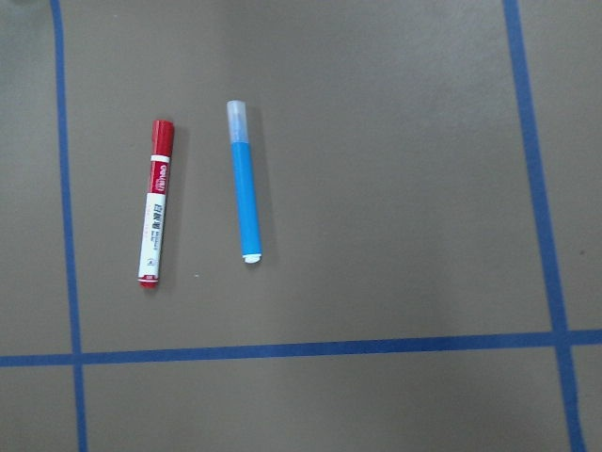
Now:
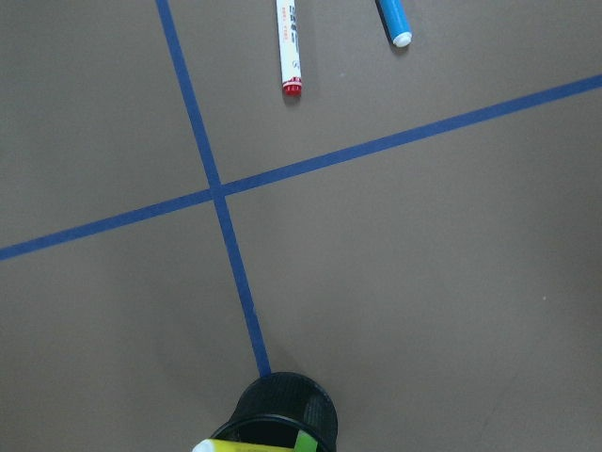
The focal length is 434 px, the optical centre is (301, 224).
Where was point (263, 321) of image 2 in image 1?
out of view
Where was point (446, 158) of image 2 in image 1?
[274, 383]
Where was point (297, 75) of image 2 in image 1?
[151, 273]
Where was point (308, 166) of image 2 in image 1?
[152, 355]
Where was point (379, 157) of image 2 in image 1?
[214, 365]
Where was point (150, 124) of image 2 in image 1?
[37, 283]
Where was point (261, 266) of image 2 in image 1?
[100, 437]
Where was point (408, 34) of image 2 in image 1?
[257, 255]
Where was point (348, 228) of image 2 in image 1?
[175, 425]
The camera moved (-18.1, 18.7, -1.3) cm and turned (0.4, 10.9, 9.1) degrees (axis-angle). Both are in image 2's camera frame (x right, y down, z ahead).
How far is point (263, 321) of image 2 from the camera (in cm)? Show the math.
Match in image 1: out of view, so can't triangulate
Depth ≈ 35.2 cm
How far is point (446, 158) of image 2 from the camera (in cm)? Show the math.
Match in image 1: (274, 383)
Lens distortion: small
With the camera's turn undone = (274, 383) rotated by (-0.4, -10.9, -9.1) degrees = (216, 399)
Parallax in y = 399 - 158 = 241 px
Pixels from centre = 399 - 224 = 175 px
Depth = (focal length * move down - pixels from centre * move ahead) / parallax = (434 * 18.7 - 175 * (-1.3)) / 241 = (8115.8 - (-227.5)) / 241 = 8343.3 / 241 = 34.6 cm
